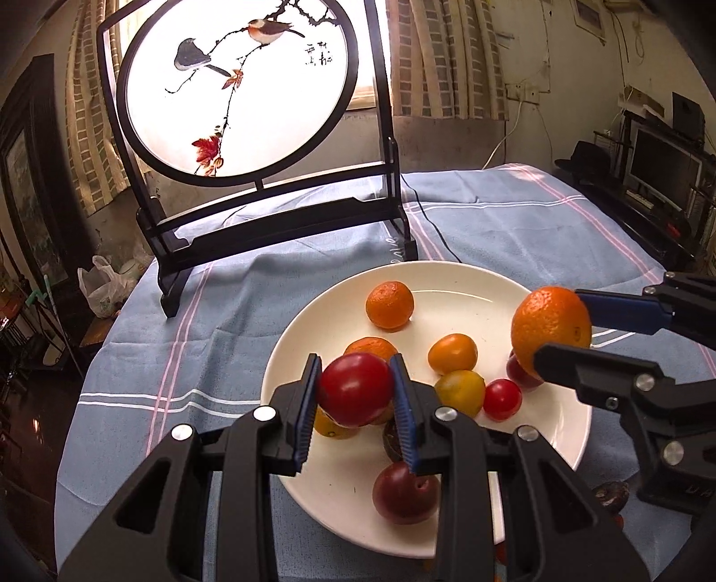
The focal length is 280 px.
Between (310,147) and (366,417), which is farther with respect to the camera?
(310,147)

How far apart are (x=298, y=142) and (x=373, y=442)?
1.055ft

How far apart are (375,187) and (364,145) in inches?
21.49

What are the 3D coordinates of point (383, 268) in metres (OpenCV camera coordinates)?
(0.029, -0.026, 0.274)

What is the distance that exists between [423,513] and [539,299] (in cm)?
12.4

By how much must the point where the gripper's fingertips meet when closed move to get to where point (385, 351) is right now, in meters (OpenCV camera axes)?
(0.022, 0.005, 0.061)

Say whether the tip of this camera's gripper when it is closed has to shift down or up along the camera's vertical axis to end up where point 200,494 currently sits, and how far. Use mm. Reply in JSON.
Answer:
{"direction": "down", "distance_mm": 20}

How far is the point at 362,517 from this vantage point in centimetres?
12.6

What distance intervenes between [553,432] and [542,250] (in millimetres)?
269

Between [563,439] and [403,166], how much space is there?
3.430 feet

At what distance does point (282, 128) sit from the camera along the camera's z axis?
0.276 metres

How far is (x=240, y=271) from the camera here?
14.28 inches

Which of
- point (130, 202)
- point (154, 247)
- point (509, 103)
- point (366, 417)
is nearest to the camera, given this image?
point (366, 417)

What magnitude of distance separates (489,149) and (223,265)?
1.066 meters

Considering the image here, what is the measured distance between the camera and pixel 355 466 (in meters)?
0.163

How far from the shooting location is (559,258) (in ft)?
0.989

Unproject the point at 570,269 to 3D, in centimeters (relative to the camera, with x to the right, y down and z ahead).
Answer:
(29.0, -3.3, 28.3)

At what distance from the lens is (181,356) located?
0.848 ft

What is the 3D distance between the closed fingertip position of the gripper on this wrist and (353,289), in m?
0.140

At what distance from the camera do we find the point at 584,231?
333mm

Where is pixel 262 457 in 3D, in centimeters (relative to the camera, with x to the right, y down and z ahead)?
(-2.4, 4.3, 6.1)

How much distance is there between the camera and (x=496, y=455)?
60mm

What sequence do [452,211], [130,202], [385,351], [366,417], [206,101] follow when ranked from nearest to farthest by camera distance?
1. [366,417]
2. [385,351]
3. [206,101]
4. [452,211]
5. [130,202]

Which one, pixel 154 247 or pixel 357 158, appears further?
pixel 357 158

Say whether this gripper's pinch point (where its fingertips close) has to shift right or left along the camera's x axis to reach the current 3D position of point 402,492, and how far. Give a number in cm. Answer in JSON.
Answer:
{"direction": "right", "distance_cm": 2.5}

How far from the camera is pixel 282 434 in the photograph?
7.2 centimetres

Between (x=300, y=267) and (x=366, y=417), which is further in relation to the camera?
(x=300, y=267)
